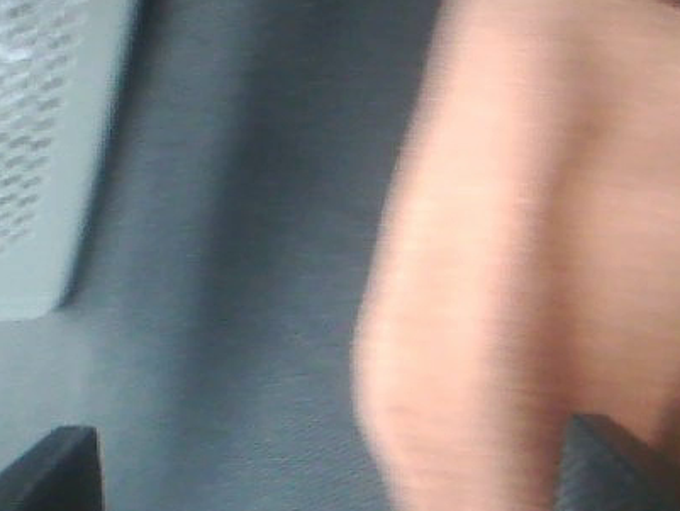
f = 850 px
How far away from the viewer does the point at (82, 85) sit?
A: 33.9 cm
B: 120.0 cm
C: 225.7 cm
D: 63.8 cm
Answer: A
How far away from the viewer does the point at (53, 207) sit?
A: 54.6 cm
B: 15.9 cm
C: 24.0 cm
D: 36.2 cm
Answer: D
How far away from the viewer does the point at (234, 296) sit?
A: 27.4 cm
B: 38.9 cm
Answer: A
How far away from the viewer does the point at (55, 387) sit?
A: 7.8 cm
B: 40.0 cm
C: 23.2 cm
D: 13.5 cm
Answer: B
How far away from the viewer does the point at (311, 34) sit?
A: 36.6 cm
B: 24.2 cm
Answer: B
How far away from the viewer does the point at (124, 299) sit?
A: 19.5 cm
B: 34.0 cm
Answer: B
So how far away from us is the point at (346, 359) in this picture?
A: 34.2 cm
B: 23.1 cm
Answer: B
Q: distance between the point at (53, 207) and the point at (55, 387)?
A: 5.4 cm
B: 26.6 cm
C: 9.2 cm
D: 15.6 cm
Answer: C
